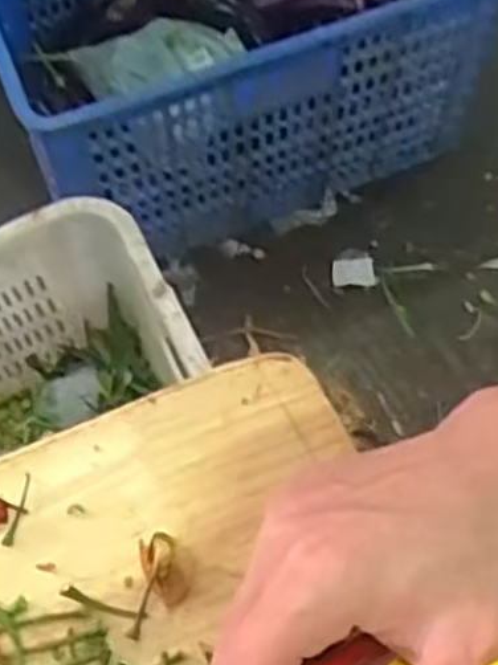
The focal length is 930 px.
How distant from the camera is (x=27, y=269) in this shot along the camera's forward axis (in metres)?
1.048

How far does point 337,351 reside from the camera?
4.116 feet

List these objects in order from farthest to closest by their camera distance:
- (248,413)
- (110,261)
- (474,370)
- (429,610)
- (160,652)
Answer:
(474,370) > (110,261) > (248,413) > (160,652) > (429,610)

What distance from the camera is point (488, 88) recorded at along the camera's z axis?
1321 millimetres

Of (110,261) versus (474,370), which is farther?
(474,370)

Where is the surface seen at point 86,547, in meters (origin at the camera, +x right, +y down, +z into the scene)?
(-0.068, 0.090, 0.392)

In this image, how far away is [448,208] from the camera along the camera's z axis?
1.348 m

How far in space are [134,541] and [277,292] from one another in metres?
0.922

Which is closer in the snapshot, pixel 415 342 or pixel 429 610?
pixel 429 610

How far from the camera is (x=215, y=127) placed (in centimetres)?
109.1

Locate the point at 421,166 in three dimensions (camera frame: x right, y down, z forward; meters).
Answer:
(0.255, -0.246, 1.379)

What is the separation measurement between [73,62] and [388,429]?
669mm

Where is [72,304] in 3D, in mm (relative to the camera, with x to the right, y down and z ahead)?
(-215, -35, 1132)

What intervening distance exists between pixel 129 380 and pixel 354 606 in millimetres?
848

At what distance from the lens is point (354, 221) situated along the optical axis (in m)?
1.345

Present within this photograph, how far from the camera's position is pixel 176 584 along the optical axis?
382 mm

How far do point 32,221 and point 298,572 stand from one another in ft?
2.536

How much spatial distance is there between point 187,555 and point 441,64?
942 mm

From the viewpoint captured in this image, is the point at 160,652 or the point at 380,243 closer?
the point at 160,652

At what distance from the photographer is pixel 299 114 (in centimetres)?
115.5

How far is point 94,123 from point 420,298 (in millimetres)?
512

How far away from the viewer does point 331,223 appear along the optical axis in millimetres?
1347

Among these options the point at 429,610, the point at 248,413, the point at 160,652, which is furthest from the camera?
the point at 248,413
